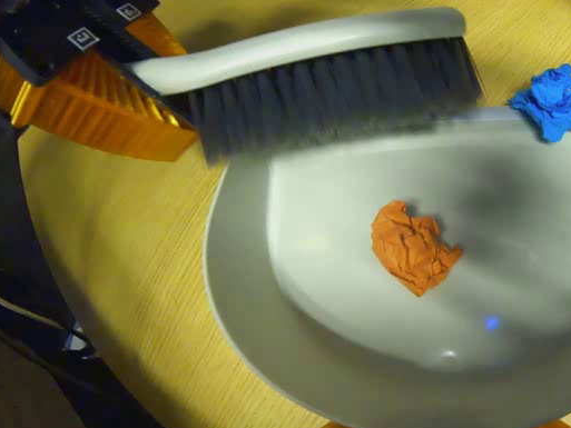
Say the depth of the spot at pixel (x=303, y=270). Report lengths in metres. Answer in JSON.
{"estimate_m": 0.180}
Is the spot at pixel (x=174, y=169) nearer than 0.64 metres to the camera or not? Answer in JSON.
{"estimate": true}
